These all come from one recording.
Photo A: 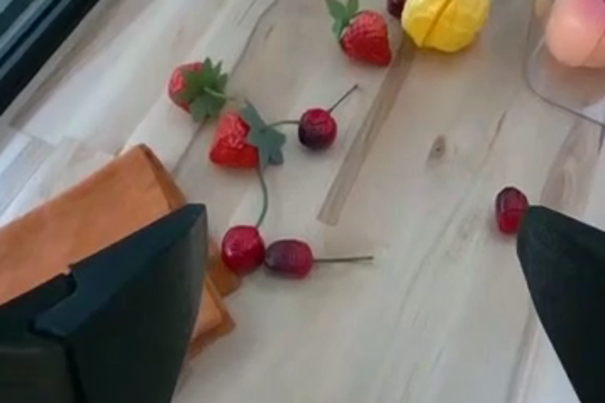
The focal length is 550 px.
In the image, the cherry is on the right.
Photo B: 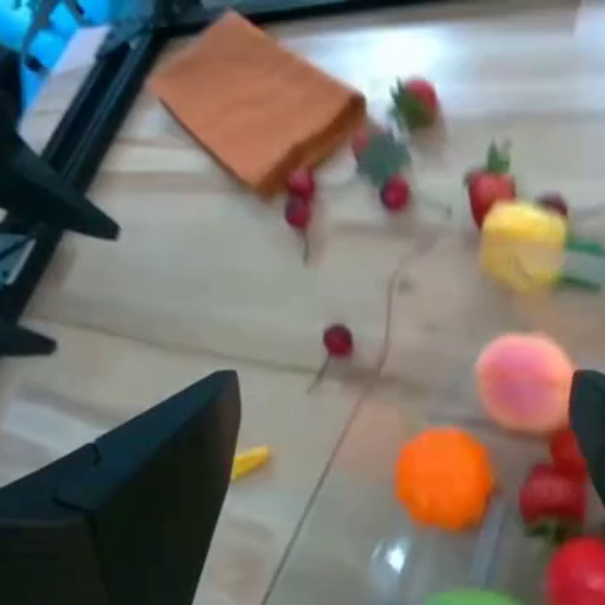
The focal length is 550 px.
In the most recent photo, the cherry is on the right.
